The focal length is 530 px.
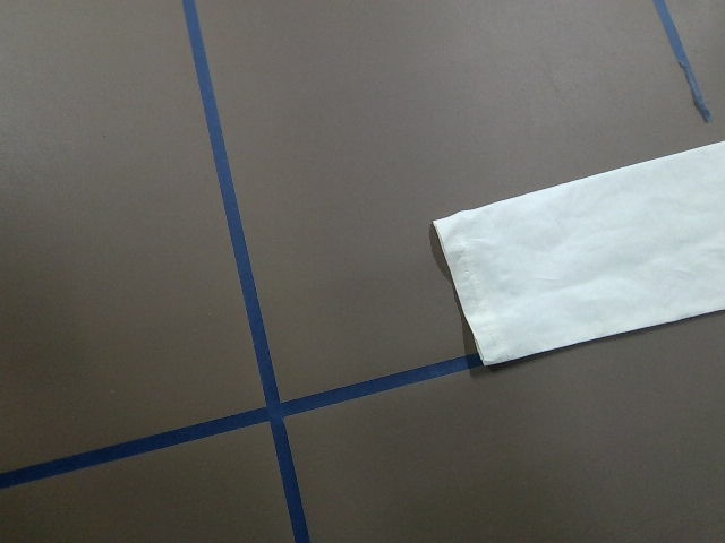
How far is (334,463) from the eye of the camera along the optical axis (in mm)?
371

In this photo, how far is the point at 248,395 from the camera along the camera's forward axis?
0.374 metres

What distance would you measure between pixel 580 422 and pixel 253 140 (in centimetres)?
32.7

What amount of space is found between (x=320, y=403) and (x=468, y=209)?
186 mm

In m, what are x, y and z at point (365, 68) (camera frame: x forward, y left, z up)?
(0.429, -0.002, 0.168)

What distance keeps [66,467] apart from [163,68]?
0.303 meters

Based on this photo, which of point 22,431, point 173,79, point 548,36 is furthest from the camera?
point 548,36

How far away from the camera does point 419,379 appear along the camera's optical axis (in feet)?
1.268

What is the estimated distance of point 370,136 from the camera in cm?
41.9

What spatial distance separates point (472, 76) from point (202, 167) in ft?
0.759

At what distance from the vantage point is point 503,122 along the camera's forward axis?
1.412 ft

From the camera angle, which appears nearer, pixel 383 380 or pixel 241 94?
pixel 383 380

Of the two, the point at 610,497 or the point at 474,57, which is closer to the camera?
the point at 610,497

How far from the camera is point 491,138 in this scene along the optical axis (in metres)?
0.427

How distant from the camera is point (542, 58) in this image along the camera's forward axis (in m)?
0.444

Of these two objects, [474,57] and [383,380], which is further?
[474,57]

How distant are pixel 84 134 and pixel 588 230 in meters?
0.398

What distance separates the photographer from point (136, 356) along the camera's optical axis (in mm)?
373

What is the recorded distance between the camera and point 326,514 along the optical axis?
1.195 ft

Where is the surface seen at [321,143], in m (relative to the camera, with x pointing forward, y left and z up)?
(0.414, 0.033, 0.104)

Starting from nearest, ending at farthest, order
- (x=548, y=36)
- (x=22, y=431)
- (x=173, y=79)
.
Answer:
1. (x=22, y=431)
2. (x=173, y=79)
3. (x=548, y=36)

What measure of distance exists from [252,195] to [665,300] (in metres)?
0.331

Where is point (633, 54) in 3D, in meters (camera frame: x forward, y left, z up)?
(0.452, -0.233, 0.189)
